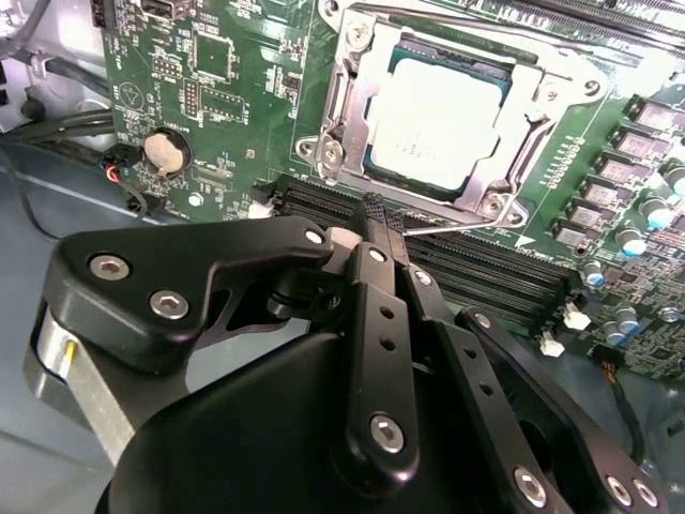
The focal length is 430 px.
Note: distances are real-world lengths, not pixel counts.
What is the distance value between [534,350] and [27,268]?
24.3 centimetres

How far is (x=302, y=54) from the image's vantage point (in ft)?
0.529

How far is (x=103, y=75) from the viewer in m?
0.209

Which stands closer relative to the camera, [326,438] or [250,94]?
[326,438]

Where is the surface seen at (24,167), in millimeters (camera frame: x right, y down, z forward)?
(-176, -48, 233)

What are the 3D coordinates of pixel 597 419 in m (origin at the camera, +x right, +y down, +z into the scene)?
(0.115, 0.074, 0.188)

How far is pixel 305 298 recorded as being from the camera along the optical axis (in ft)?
0.362

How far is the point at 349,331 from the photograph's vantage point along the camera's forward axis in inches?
3.36

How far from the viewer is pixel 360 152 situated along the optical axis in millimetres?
172

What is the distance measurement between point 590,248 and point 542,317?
0.039 metres

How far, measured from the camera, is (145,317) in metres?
0.067

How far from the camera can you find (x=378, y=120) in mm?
162

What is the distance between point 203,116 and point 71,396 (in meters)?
0.143

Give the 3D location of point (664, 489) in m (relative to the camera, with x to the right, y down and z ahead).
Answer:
(0.128, 0.093, 0.167)

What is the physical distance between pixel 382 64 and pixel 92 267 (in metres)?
0.120

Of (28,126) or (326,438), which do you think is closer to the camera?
(326,438)

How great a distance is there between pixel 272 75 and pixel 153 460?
0.153m

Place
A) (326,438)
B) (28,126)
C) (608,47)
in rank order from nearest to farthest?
(326,438) → (608,47) → (28,126)

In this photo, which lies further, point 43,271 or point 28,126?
point 28,126

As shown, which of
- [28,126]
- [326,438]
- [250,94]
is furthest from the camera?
[28,126]

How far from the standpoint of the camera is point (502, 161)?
16.1 cm

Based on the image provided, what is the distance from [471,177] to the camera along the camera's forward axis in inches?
6.56

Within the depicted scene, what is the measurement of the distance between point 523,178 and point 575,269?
53mm
